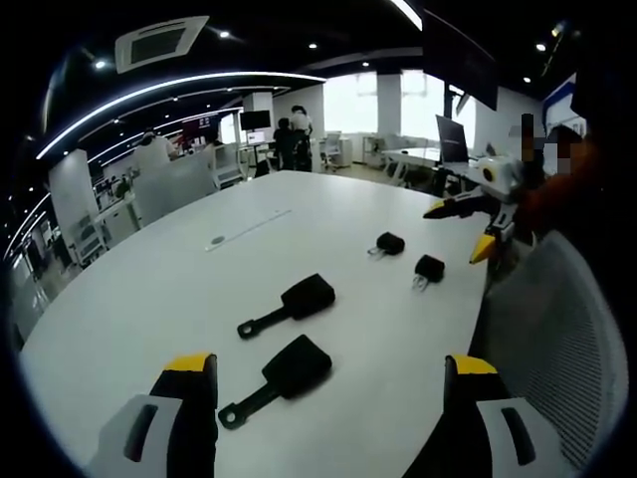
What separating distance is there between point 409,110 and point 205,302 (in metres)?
5.027

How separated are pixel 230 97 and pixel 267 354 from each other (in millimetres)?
7148

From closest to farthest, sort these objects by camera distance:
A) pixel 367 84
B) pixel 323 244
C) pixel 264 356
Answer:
1. pixel 264 356
2. pixel 323 244
3. pixel 367 84

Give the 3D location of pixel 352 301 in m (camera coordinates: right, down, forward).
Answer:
(0.039, 0.074, 0.325)

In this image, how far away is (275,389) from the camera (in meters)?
0.202

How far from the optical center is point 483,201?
0.280 m

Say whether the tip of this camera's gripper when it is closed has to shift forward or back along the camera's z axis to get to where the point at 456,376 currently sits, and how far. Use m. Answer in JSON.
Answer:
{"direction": "back", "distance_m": 0.044}

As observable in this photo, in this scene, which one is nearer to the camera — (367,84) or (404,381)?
(404,381)

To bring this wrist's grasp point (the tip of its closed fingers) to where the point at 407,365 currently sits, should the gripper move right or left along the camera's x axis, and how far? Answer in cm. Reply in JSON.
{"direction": "right", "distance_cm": 9.6}

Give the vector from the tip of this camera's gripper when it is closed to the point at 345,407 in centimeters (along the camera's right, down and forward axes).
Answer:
(1.6, 11.2, 7.3)

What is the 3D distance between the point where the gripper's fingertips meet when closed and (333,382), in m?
0.137

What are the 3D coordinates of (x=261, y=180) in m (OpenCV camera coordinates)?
(-0.348, -0.382, 1.011)

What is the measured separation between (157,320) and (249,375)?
0.750 feet

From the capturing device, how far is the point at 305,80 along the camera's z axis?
4400 mm

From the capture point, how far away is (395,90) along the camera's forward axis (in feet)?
11.455

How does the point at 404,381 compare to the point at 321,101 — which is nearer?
the point at 404,381

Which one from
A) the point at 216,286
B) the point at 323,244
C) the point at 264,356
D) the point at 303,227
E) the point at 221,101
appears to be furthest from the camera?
the point at 221,101

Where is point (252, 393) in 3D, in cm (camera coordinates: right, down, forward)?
(-9.1, 16.7, 20.0)

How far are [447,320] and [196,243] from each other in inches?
24.00

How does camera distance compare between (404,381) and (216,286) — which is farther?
(216,286)

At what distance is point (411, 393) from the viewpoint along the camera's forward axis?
0.193 meters

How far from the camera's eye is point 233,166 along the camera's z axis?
244.2cm

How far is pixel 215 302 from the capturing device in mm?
329

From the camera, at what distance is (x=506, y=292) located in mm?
257

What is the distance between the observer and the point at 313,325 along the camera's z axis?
29.0cm

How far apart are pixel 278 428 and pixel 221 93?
6844 millimetres

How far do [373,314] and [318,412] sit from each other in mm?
164
